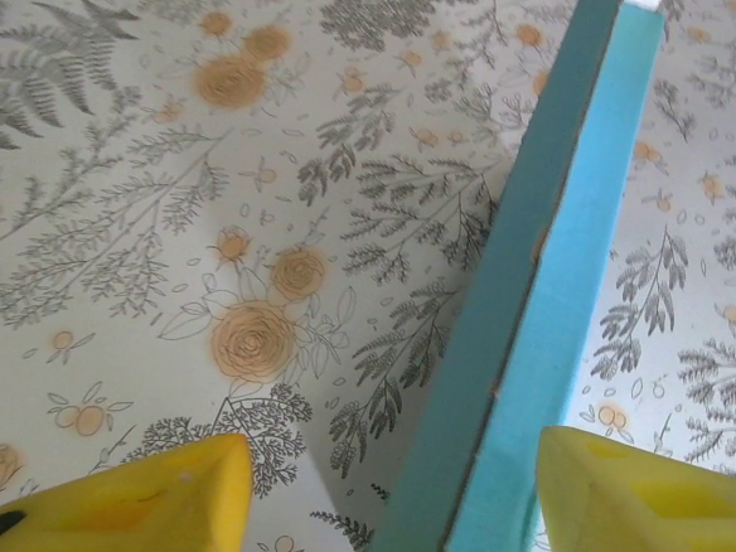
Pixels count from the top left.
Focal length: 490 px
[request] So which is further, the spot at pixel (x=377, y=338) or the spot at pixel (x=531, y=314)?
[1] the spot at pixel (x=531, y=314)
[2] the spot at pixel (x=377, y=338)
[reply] [2]
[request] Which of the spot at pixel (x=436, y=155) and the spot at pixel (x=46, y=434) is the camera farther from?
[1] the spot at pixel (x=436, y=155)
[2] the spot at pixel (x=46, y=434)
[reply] [1]
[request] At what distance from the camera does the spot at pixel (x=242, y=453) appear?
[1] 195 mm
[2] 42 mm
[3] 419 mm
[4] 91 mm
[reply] [4]
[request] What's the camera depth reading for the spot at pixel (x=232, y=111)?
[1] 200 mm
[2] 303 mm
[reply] [2]
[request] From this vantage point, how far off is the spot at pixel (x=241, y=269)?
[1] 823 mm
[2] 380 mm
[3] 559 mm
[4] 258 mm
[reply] [4]
